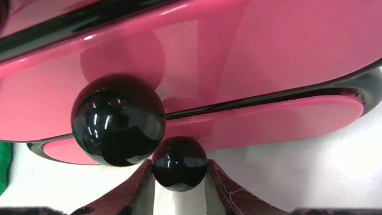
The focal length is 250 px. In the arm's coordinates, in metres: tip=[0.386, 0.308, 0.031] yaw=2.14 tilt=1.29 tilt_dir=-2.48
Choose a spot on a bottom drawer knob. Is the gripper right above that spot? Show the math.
Bottom drawer knob: pixel (179, 160)
Where the gripper would land: (179, 163)
Offset right in the image ≈ 0.010 m
Offset up in the image ≈ -0.007 m
Image right, in the arm's axes = (cos(yaw), sin(yaw)) = (cos(2.14), sin(2.14)) = (-0.539, 0.842)
Image up, in the arm's axes = (-sin(yaw), cos(yaw)) = (-0.842, -0.539)
Move = offset right * image right + offset up * image up = 0.010 * (-0.539, 0.842) + (-0.007) * (-0.842, -0.539) = (0.001, 0.012) m
New position = tip + move = (0.386, 0.308) + (0.001, 0.012) = (0.387, 0.320) m
Distance to move = sqrt(0.001^2 + 0.012^2) = 0.012 m
Lined up (within 0.02 m)? 0.012 < 0.02, so yes
